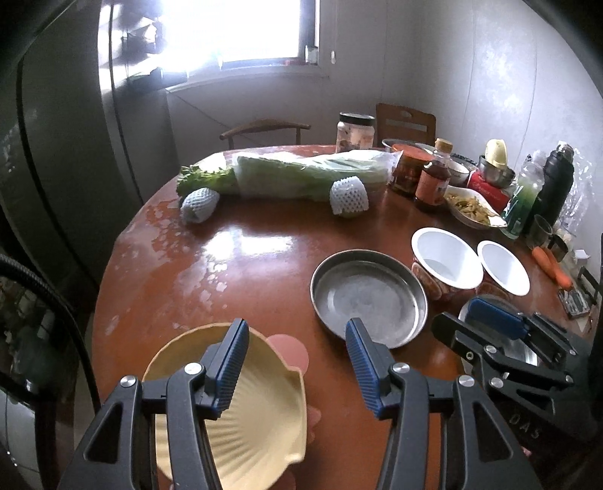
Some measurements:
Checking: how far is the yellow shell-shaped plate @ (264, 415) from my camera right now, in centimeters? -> approximately 16.7cm
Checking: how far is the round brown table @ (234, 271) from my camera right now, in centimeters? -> approximately 29.3cm
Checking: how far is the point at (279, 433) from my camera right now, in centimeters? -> approximately 15.0cm
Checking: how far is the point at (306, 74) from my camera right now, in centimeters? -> approximately 97.8cm
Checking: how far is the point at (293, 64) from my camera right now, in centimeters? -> approximately 92.7cm
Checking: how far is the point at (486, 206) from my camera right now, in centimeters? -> approximately 42.0cm
